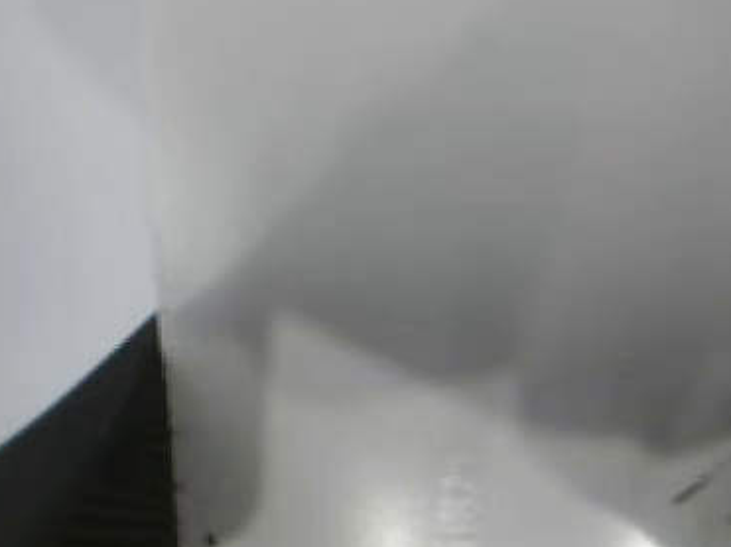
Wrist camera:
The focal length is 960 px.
**Question:** i need the depth for the eraser located at column 462, row 217
Give it in cm.
**Answer:** 9.5 cm.

**Question:** Let me check the distance from the eraser located at column 462, row 217 to the surface at column 402, row 455. Give it in cm.
**Answer:** 2.6 cm.

**Question:** Tell me the distance between the surface at column 2, row 223 and the surface at column 351, row 109. Give it in cm.
**Answer:** 15.6 cm.

**Question:** From the camera, how far is the surface at column 402, row 455 in cm?
**Answer:** 10.2 cm.

**Question:** Could you check which is nearer to the camera, the surface at column 160, row 16 or the surface at column 639, row 270?
**Answer:** The surface at column 639, row 270.

**Question:** What's the camera depth reading for the surface at column 2, row 223 in cm?
**Answer:** 22.8 cm.

